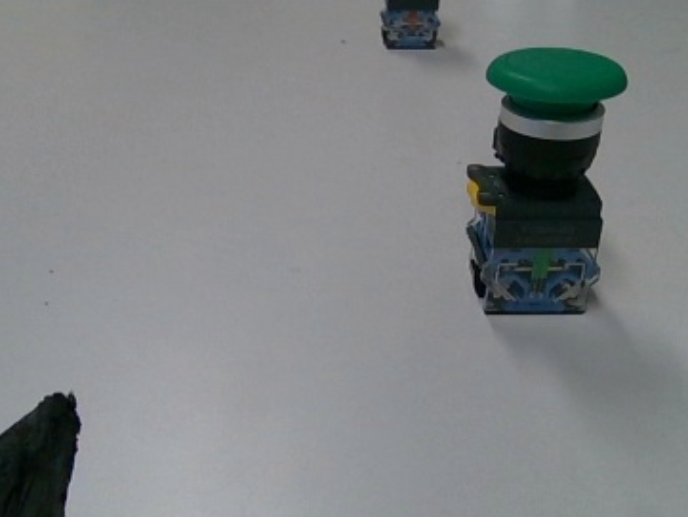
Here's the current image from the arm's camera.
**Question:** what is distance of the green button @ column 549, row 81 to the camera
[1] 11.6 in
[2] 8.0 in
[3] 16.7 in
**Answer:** [2]

